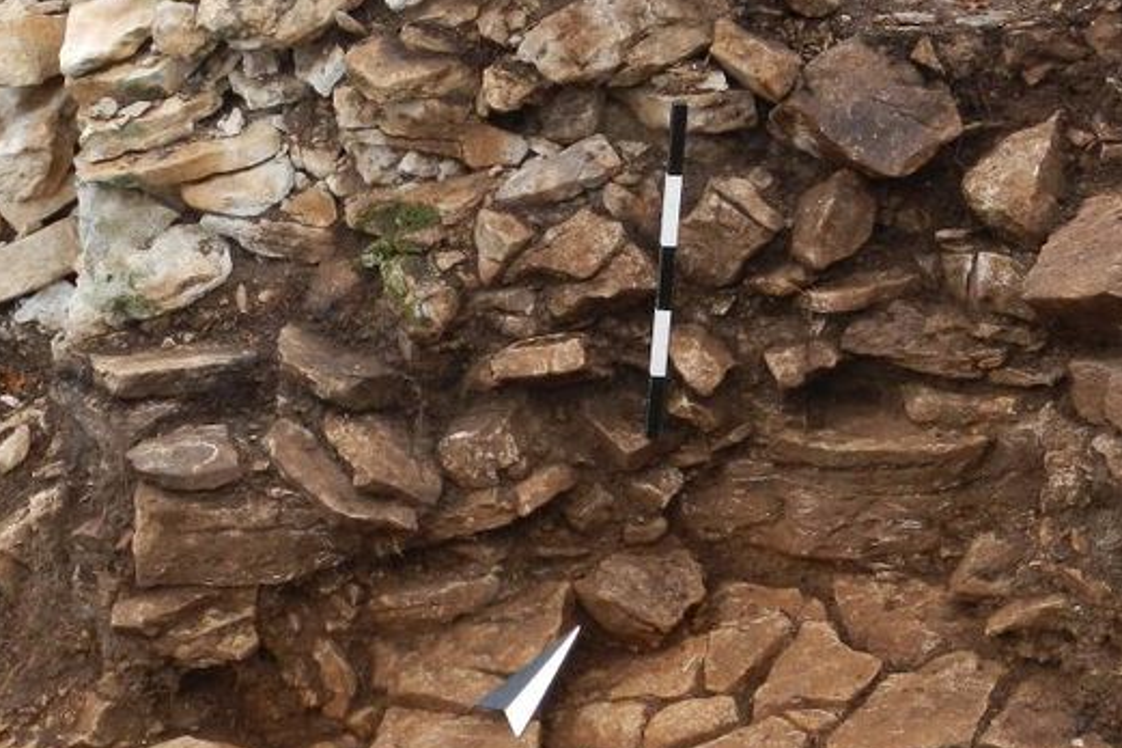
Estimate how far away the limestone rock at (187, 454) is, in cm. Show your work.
Endpoints: (136, 477), (238, 443)
True span ≈ 35.4 cm
Span in pixels = √((238 − 136)² + (477 − 443)²) = 108 px
Focal length ≈ 1410 px
Distance = focal length × true span ÷ span in pixels = 1410 × 35.4 ÷ 108 = 462.2 cm
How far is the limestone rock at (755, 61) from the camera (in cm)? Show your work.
Endpoints: (712, 37), (798, 80)
True span ≈ 32.3 cm
Span in pixels = √((798 − 712)² + (80 − 37)²) = 96 px
Distance = focal length × true span ÷ span in pixels = 1410 × 32.3 ÷ 96 = 474.4 cm
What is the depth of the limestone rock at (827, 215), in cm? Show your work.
Endpoints: (833, 171), (832, 268)
True span ≈ 31.5 cm
Span in pixels = √((833 − 832)² + (268 − 171)²) = 97 px
Distance = focal length × true span ÷ span in pixels = 1410 × 31.5 ÷ 97 = 457.9 cm
